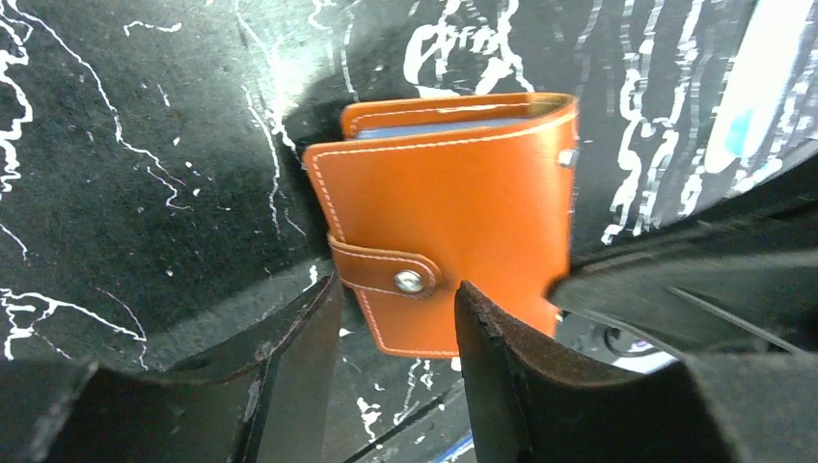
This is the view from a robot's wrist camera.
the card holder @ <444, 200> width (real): 3.2 inches
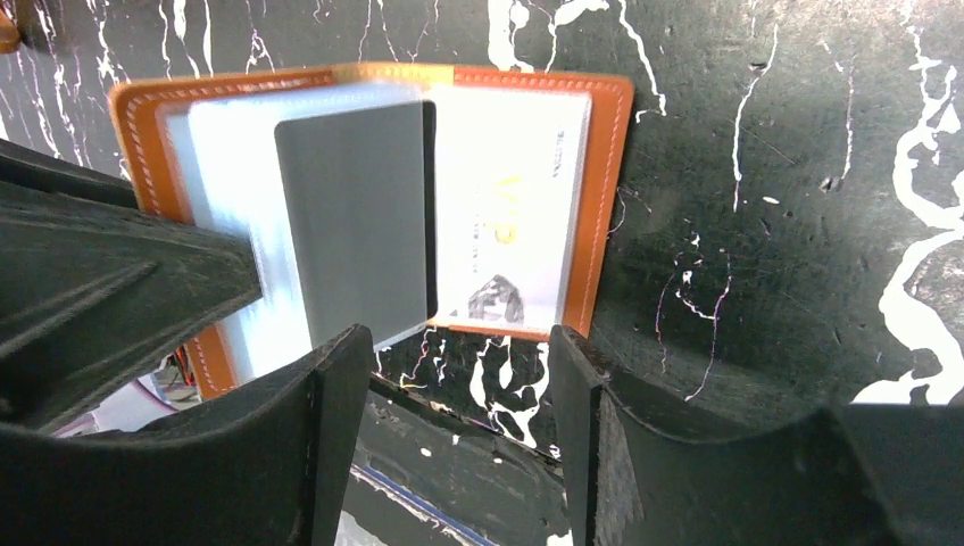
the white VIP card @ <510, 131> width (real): 1.9 inches
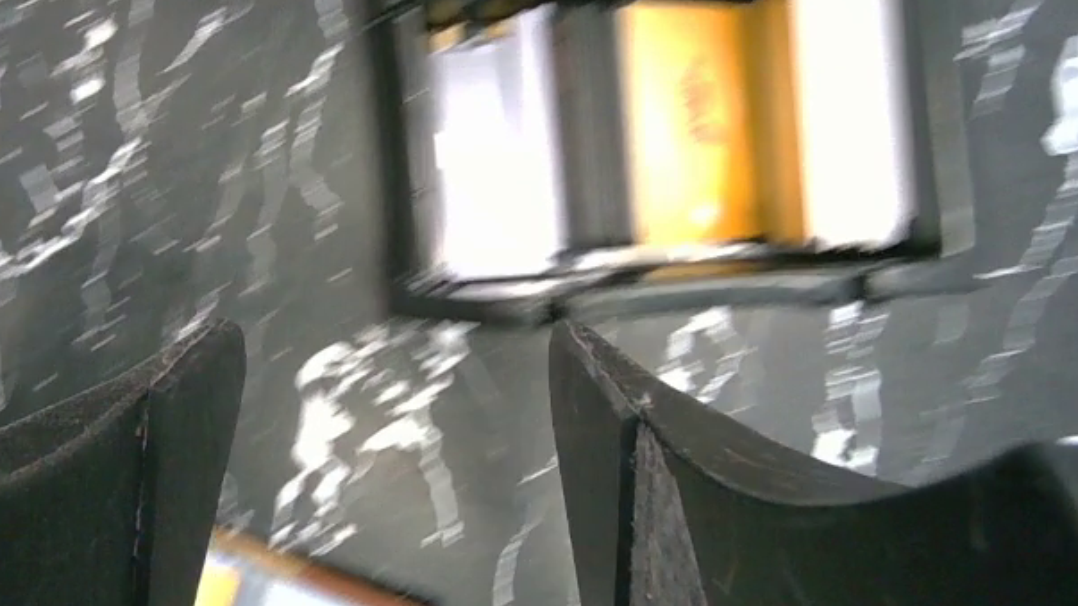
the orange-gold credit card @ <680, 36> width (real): 1.7 inches
